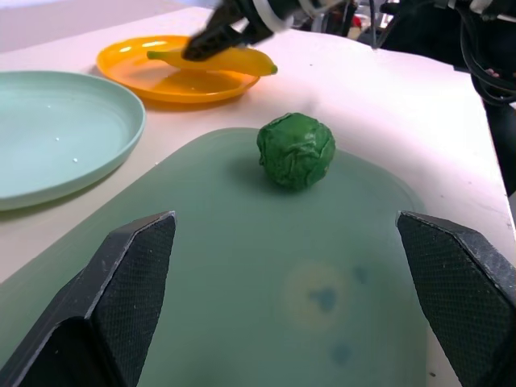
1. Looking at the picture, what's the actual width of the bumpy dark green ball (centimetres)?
5.5 centimetres
